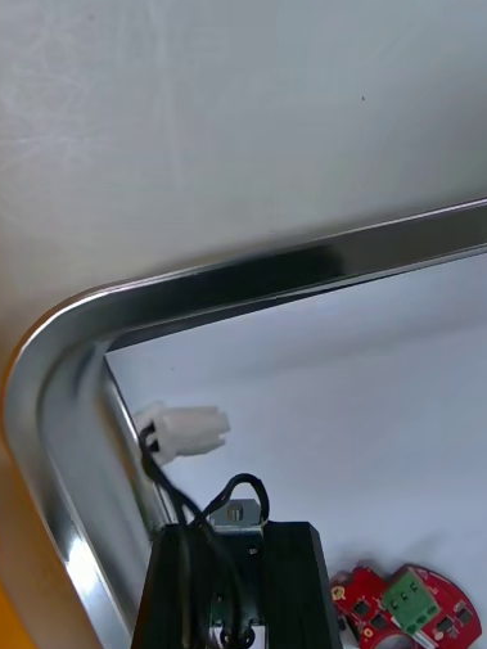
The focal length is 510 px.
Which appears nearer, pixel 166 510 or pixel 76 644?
pixel 166 510

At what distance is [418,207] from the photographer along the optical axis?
14.6 centimetres

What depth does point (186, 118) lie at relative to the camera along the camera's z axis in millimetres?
134

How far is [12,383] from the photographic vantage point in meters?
0.126

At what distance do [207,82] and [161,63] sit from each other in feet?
0.042

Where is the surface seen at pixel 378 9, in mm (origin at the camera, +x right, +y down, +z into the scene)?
(35, -81, 126)

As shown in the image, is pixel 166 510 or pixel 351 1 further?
pixel 166 510

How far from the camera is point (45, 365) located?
0.411 ft

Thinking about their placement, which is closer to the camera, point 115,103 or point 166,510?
point 115,103

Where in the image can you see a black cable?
(175, 485)

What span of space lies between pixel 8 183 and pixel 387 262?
104 mm

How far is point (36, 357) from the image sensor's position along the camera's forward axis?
0.407ft

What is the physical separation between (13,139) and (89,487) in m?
0.101

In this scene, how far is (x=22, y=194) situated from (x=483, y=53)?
0.433 ft

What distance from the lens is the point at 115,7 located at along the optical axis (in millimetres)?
123

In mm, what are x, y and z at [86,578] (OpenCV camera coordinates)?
(-46, 75, 151)

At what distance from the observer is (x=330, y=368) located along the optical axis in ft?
0.535

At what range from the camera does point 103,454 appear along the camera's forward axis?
6.29 inches
